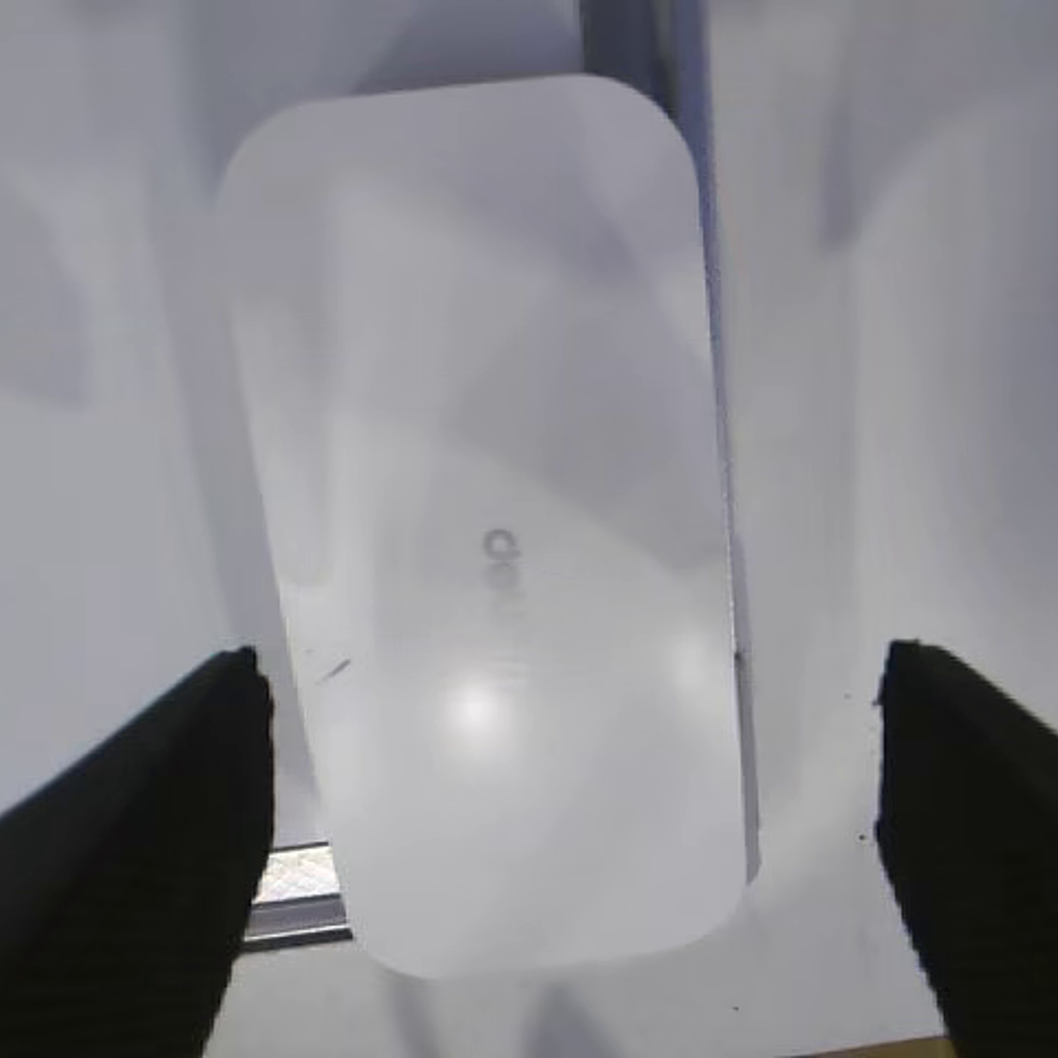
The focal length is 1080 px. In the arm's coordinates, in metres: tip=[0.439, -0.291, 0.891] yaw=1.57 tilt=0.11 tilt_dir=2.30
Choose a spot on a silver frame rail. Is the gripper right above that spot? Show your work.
Silver frame rail: at (635, 40)
Spot straight below the gripper: (550, 587)
Error right in the image ~ 0.017 m
Error up in the image ~ 0.073 m
Image right, in the arm's axes = (cos(yaw), sin(yaw)) = (cos(1.57), sin(1.57)) = (0.001, 1.000)
Image up, in the arm's axes = (-sin(yaw), cos(yaw)) = (-1.000, 0.001)
Move = error right * image right + error up * image up = 0.017 * (0.001, 1.000) + 0.073 * (-1.000, 0.001) = (-0.073, 0.017) m
Goal = tip + move = (0.439, -0.291) + (-0.073, 0.017) = (0.366, -0.274) m
Distance to move = sqrt((-0.073)**2 + 0.017**2) = 0.075 m
Lined up (within 0.02 m)? 0.075 >= 0.02, so no
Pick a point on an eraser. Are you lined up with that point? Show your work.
Eraser: at (490, 516)
Spot straight below the gripper: (550, 587)
Error right in the image ~ -0.008 m
Error up in the image ~ 0.010 m
Image right, in the arm's axes = (cos(yaw), sin(yaw)) = (cos(1.57), sin(1.57)) = (0.001, 1.000)
Image up, in the arm's axes = (-sin(yaw), cos(yaw)) = (-1.000, 0.001)
Move = error right * image right + error up * image up = -0.008 * (0.001, 1.000) + 0.010 * (-1.000, 0.001) = (-0.010, -0.008) m
Goal = tip + move = (0.439, -0.291) + (-0.010, -0.008) = (0.429, -0.299) m
Distance to move = sqrt((-0.010)**2 + (-0.008)**2) = 0.013 m
Lined up (within 0.02 m)? 0.013 < 0.02, so yes
